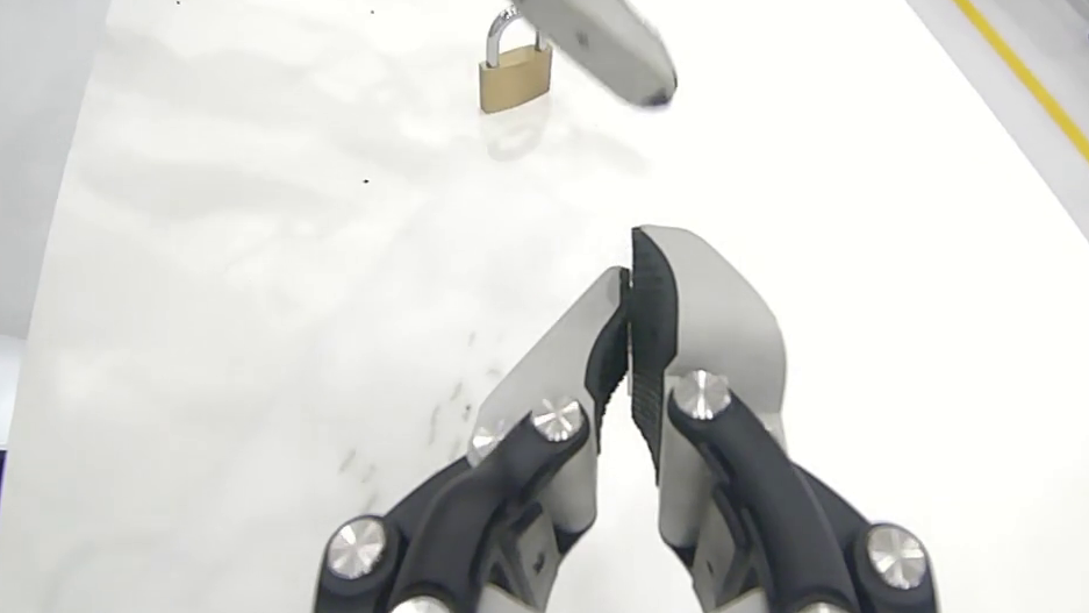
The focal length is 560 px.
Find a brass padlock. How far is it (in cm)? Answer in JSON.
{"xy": [517, 76], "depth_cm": 31.8}
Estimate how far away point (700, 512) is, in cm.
8.6
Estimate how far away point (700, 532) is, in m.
0.088
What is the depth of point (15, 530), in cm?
18.1
